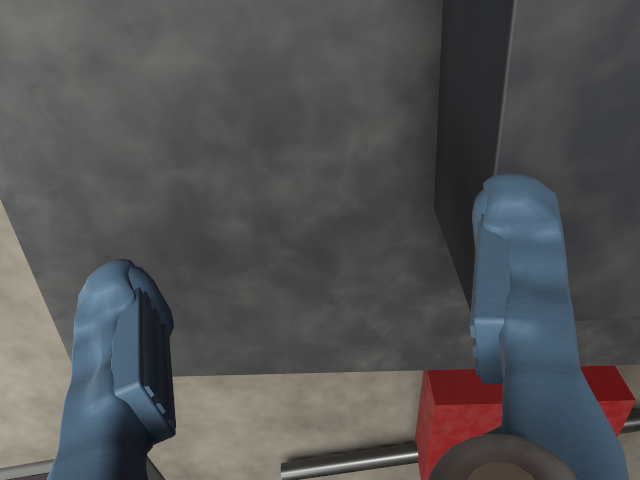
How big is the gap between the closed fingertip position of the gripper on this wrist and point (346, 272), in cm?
42.2

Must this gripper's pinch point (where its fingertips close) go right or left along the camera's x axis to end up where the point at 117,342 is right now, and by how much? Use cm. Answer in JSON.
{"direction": "left", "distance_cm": 3.7}

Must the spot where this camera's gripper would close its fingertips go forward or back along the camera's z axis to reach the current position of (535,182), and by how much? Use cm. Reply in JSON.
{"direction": "back", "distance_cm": 1.9}

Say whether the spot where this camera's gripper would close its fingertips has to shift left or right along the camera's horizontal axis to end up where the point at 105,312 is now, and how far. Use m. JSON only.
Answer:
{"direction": "left", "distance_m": 0.043}

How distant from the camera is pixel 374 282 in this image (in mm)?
551

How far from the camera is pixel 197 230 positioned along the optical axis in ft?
1.677

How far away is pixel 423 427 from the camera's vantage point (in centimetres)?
178.6

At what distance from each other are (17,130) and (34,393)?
5.430 ft

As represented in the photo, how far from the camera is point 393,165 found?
473 millimetres

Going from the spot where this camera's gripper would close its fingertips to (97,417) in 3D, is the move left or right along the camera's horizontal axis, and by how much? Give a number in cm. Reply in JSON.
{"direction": "left", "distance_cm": 3.6}

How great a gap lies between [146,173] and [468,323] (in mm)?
373

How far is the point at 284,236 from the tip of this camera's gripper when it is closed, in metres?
0.395

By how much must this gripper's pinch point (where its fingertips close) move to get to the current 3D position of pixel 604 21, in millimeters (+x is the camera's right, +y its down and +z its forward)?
(138, -108, 129)

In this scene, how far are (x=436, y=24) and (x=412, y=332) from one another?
1.082 ft

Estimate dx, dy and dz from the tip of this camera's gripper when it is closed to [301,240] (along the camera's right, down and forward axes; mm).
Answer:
(-16, -3, 396)

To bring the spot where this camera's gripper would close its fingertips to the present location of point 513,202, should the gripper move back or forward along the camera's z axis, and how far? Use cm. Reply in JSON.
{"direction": "back", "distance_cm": 2.2}

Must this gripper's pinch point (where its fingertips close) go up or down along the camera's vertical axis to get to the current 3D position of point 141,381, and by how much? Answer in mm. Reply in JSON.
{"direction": "down", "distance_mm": 21}

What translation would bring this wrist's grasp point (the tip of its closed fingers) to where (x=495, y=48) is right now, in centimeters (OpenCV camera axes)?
(9.5, -10.5, 15.5)

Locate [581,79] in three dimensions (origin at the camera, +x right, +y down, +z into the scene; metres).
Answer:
(0.133, -0.082, 0.268)

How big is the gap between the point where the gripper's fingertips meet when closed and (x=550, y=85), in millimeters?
206
